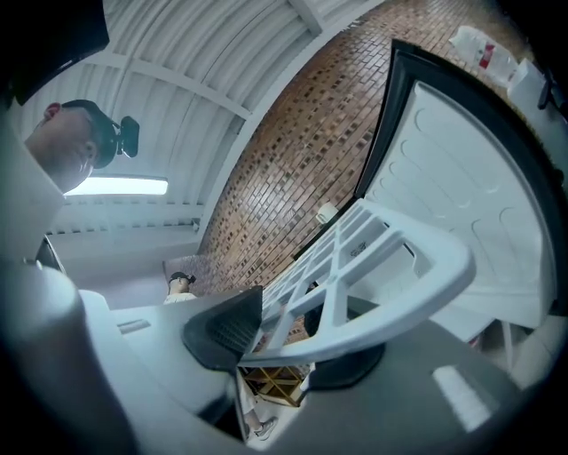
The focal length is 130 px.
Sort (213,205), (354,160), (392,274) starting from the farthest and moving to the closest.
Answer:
(213,205) → (354,160) → (392,274)

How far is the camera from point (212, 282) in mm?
1836

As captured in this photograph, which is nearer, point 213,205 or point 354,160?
point 354,160

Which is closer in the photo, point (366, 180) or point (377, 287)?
point (366, 180)

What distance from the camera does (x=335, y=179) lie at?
82.3 cm

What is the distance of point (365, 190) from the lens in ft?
1.15

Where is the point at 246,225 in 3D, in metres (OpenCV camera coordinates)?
(-0.385, 0.017, 1.314)

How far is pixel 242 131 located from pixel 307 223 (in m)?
1.29

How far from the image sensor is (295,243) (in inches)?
39.81

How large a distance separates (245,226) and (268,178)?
1.733ft

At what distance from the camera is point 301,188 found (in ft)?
3.17

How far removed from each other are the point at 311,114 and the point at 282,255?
3.823ft

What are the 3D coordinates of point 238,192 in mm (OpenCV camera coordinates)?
(-495, -333, 1372)

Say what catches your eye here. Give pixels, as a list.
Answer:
- fridge door [470, 196]

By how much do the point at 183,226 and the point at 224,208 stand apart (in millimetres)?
1137

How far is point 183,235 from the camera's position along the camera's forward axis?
6.162 ft

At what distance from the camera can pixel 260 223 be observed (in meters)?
1.20

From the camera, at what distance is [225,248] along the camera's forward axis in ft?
5.07
